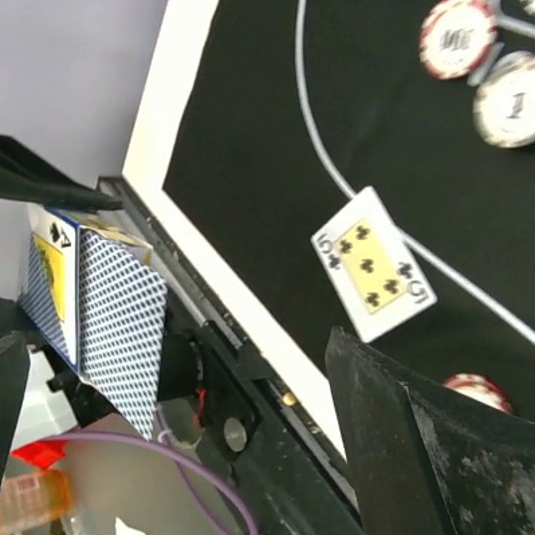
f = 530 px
Which half of a mirrored copy of this photo contains the playing card @ <384, 288>, left or right?
A) left B) right
A
Measuring sideways from the playing card @ <384, 288>, which edge of the frame, left or right, could a ruler reach only in the longest distance?
A) right B) left
B
